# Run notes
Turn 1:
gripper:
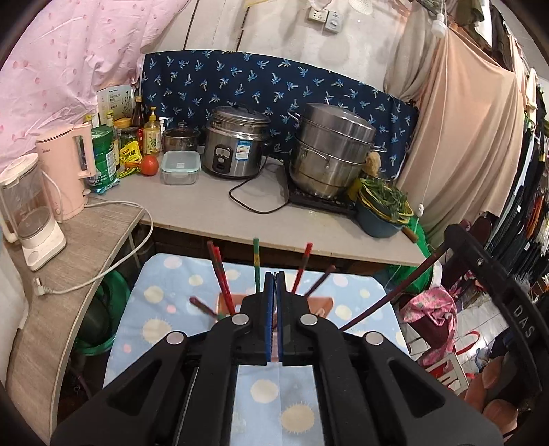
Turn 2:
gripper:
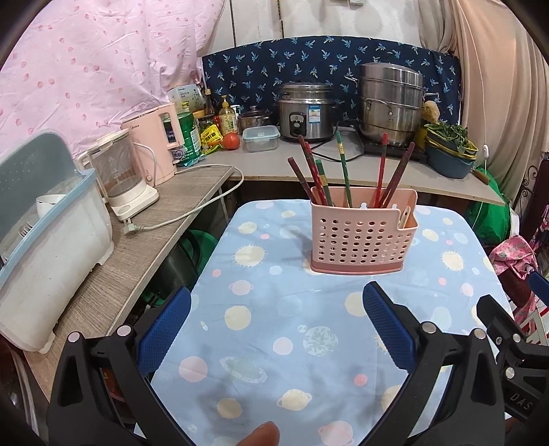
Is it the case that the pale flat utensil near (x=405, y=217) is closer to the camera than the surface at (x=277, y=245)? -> Yes
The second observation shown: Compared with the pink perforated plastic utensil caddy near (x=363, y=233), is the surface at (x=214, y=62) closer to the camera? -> No
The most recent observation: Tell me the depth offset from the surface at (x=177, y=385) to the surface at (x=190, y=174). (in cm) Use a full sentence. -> The distance from the camera to the surface at (x=190, y=174) minus the distance to the surface at (x=177, y=385) comes out to 42.2 centimetres.
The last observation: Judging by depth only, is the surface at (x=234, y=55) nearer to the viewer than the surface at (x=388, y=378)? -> No
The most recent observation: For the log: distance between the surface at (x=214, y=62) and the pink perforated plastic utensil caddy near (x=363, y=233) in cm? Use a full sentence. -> The distance of the surface at (x=214, y=62) from the pink perforated plastic utensil caddy near (x=363, y=233) is about 121.5 centimetres.
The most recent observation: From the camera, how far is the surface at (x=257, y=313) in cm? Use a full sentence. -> The surface at (x=257, y=313) appears at a camera distance of 32.9 centimetres.
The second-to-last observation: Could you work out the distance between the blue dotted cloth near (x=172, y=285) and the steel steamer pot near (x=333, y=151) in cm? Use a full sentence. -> The segment joining the blue dotted cloth near (x=172, y=285) and the steel steamer pot near (x=333, y=151) has a length of 62.0 centimetres.
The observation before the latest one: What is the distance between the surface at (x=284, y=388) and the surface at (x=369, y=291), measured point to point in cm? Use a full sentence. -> The direct distance between the surface at (x=284, y=388) and the surface at (x=369, y=291) works out to 38.3 centimetres.
